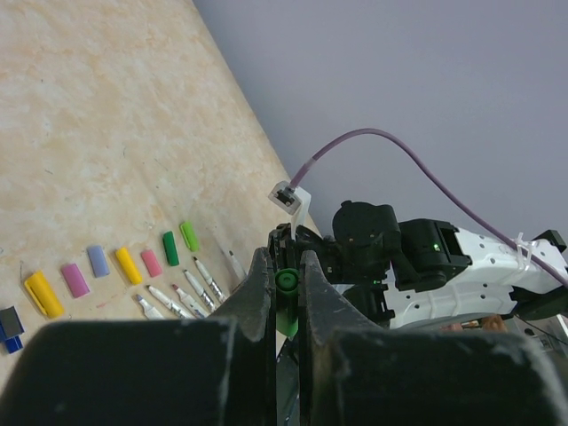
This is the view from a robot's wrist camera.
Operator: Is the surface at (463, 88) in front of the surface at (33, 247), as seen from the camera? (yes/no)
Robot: No
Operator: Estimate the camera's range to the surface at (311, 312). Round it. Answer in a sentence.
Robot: The distance from the camera to the surface at (311, 312) is 3 in.
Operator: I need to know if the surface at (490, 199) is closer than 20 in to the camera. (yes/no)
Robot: No
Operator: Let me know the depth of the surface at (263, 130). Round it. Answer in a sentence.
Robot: Measured from the camera, the surface at (263, 130) is 32 in away.
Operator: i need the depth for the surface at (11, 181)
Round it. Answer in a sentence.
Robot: The distance between the lens and the surface at (11, 181) is 12 in.
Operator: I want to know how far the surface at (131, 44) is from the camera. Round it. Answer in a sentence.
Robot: The distance between the camera and the surface at (131, 44) comes out to 20 in.
